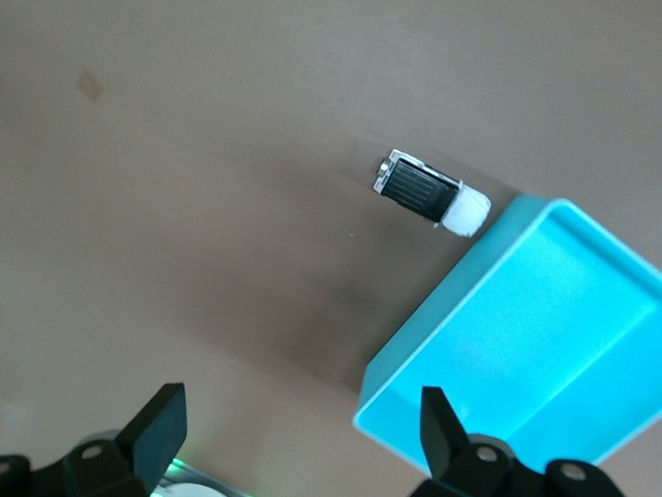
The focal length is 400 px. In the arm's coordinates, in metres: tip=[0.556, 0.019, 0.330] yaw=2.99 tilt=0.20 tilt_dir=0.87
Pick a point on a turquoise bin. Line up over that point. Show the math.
Turquoise bin: at (536, 335)
Where the gripper would land: (349, 223)
Offset right in the picture ≈ 0.228 m
Offset up in the picture ≈ -0.135 m
Picture right, in the arm's axes = (cos(yaw), sin(yaw)) = (cos(2.99), sin(2.99)) = (-0.989, 0.151)
Picture up, in the arm's axes = (-sin(yaw), cos(yaw)) = (-0.151, -0.989)
Move = offset right × picture right + offset up × picture up = 0.228 × (-0.989, 0.151) + (-0.135) × (-0.151, -0.989) = (-0.205, 0.168) m
Target = tip + move = (0.556, 0.019) + (-0.205, 0.168) = (0.351, 0.187) m
Distance to move = √((-0.205)² + 0.168²) = 0.265 m
Lined up before moving (within 0.02 m)? 0.265 ≥ 0.02, so no
